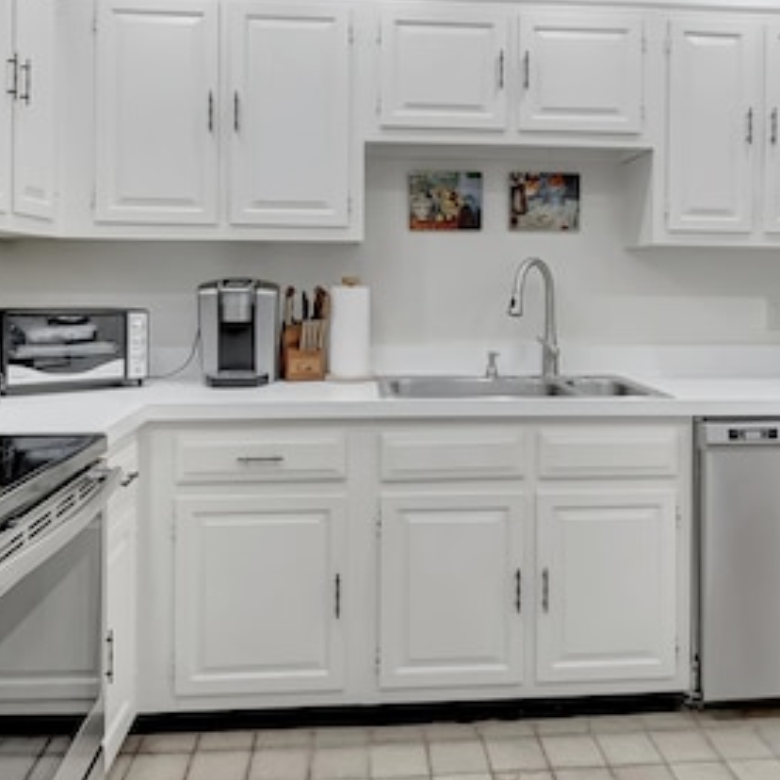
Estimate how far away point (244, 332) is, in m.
2.762
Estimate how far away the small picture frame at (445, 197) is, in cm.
318.0
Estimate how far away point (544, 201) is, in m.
3.229
